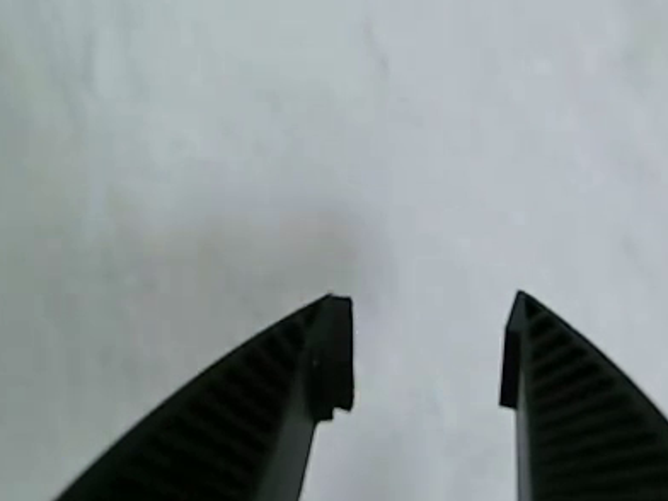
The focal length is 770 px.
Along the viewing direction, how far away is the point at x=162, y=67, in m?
0.192 m
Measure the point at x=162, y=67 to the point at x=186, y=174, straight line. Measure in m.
0.027 m
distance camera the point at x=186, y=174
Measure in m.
0.191 m
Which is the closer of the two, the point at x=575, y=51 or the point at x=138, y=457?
the point at x=138, y=457
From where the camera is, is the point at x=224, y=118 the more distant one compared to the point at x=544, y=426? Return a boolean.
true
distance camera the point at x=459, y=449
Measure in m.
0.176 m
